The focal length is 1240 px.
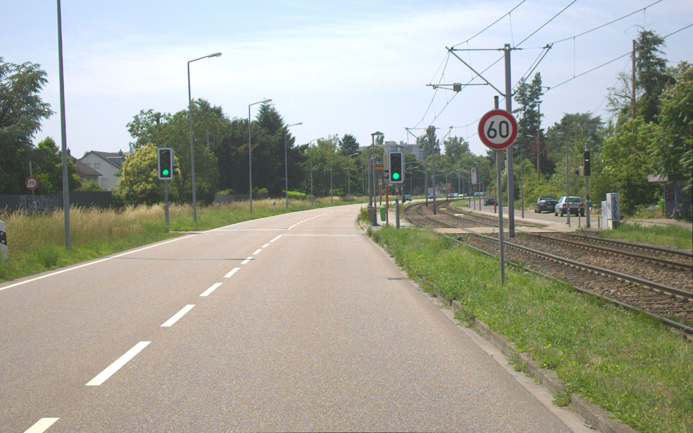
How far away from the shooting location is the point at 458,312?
15.8m

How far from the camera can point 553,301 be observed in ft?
51.8

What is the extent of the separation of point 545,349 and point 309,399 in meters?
2.60

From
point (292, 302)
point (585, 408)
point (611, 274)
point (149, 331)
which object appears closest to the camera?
point (585, 408)

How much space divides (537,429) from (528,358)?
3.07 meters

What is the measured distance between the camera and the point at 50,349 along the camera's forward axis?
11.8 m

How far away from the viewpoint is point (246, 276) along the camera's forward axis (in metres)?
22.5

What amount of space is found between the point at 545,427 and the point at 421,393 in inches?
57.8

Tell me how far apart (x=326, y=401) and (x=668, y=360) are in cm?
307

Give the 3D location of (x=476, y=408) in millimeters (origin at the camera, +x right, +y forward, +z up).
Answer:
(916, 8592, -1356)

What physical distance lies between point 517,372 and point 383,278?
1200 cm

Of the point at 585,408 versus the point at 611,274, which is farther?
the point at 611,274

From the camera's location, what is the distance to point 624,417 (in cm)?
775

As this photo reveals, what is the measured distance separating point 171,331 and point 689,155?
2098 inches

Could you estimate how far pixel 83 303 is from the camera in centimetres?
1705

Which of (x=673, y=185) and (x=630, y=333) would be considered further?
(x=673, y=185)

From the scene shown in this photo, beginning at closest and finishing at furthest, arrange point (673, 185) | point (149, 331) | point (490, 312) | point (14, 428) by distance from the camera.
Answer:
point (14, 428)
point (149, 331)
point (490, 312)
point (673, 185)

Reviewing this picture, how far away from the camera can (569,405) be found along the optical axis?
8.62 meters

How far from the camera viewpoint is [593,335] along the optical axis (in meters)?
12.1

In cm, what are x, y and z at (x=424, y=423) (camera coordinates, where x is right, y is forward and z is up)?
(52, 802, -136)

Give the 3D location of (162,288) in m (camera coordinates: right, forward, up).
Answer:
(-2.86, 19.48, -1.20)

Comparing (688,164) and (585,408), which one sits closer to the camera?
(585,408)

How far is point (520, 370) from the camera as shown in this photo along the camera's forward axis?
10460mm
